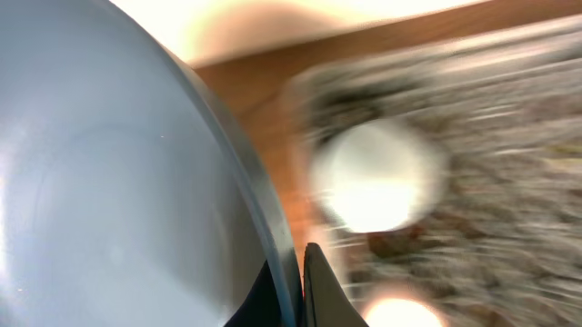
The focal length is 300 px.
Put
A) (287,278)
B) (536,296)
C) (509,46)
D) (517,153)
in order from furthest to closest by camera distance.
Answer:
(509,46) > (517,153) > (536,296) > (287,278)

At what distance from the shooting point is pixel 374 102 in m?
0.410

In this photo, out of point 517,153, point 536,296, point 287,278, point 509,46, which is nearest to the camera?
point 287,278

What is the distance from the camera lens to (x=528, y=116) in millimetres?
382

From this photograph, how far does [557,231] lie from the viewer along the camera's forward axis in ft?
1.129

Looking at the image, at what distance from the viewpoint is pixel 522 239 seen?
0.347m

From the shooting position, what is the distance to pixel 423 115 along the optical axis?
39.5 centimetres

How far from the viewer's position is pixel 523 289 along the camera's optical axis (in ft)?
1.096

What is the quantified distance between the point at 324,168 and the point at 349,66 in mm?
158

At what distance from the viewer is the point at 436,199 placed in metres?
0.369

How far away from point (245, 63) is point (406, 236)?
33.6 cm

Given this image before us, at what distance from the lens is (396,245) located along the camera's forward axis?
35.9 centimetres

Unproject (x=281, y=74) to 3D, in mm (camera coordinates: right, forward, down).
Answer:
(-10, 444, -132)

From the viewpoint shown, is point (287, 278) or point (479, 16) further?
point (479, 16)

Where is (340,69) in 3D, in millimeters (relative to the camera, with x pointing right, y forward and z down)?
(77, 432, -136)

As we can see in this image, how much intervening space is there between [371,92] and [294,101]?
0.110 m

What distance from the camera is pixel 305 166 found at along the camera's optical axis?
0.401 metres

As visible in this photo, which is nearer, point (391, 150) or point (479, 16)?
point (391, 150)

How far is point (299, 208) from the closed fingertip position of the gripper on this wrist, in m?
0.296

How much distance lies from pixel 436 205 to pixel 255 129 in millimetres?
261

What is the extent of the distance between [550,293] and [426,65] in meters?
0.312

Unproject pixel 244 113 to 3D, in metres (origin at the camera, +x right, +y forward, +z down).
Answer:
(-0.065, 0.436, -0.073)

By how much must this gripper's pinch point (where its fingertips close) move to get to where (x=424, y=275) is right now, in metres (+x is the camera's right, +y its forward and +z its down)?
(0.161, 0.253, 0.100)

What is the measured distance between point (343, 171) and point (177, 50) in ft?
0.910

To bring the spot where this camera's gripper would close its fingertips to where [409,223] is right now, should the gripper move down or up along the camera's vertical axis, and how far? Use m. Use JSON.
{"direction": "down", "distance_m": 0.042}

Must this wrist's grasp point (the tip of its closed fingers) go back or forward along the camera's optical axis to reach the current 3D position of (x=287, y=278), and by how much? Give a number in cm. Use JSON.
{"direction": "back", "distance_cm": 2.3}

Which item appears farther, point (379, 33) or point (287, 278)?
point (379, 33)
